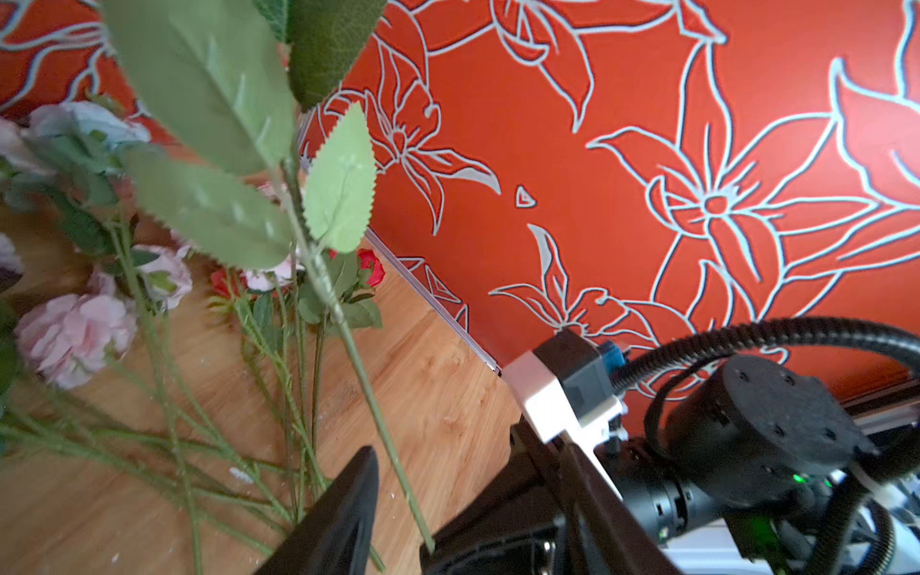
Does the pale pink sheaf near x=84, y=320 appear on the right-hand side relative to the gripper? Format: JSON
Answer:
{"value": false}
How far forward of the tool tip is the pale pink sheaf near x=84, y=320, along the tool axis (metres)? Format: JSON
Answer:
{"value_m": 0.176}
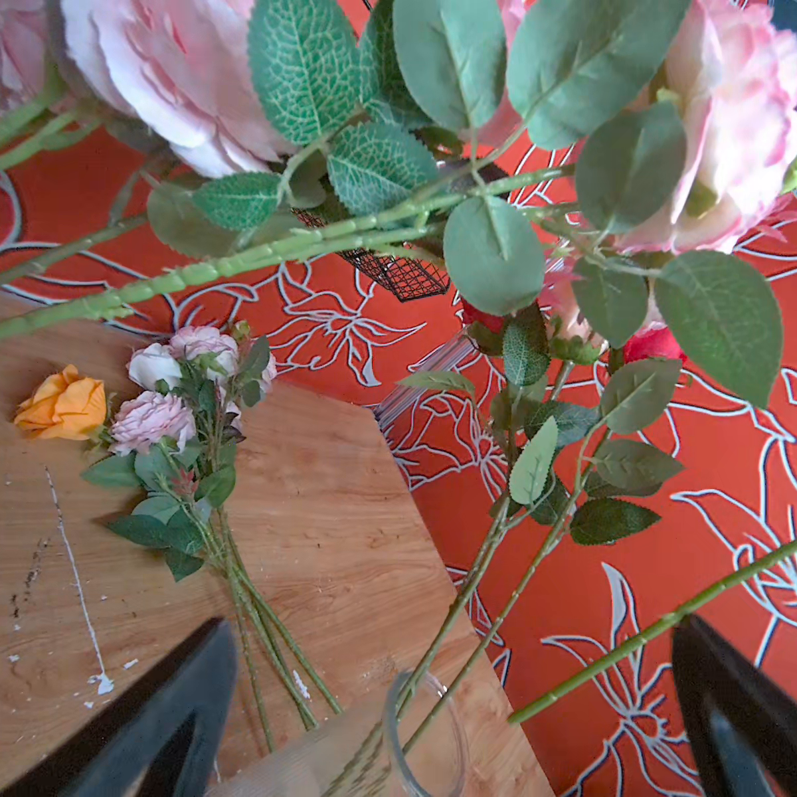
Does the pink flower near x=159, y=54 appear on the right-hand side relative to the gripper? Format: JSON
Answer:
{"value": false}
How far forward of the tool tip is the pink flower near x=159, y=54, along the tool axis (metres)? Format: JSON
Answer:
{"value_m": 0.086}
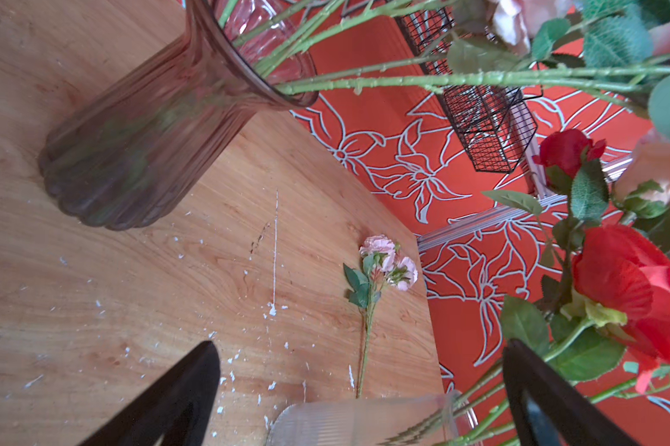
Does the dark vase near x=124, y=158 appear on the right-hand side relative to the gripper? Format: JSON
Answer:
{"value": false}
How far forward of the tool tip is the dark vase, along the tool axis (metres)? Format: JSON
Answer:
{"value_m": 0.133}
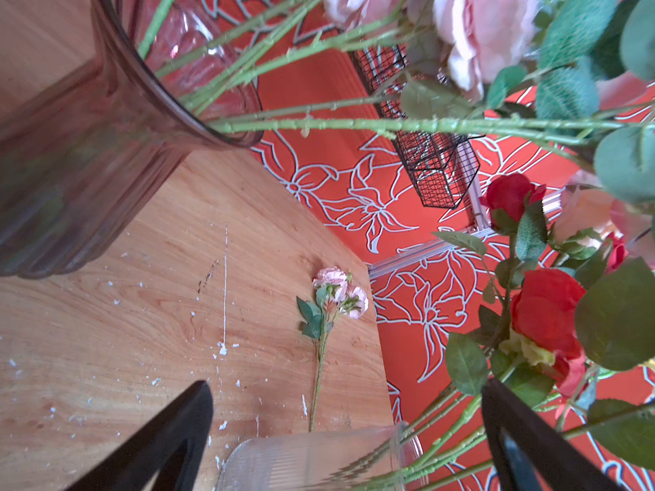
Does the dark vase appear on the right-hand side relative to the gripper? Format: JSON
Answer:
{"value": false}
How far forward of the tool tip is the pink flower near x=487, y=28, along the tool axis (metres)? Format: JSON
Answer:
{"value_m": 0.107}
